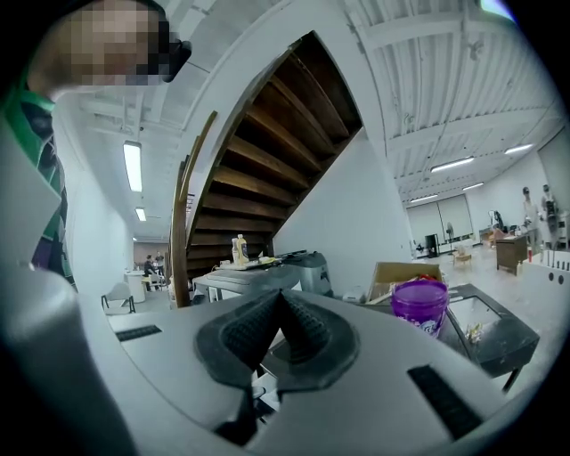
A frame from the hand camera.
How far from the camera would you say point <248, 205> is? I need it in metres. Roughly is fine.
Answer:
1.5 meters, roughly.
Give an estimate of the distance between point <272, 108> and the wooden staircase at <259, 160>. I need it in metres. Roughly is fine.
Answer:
roughly 0.5 meters
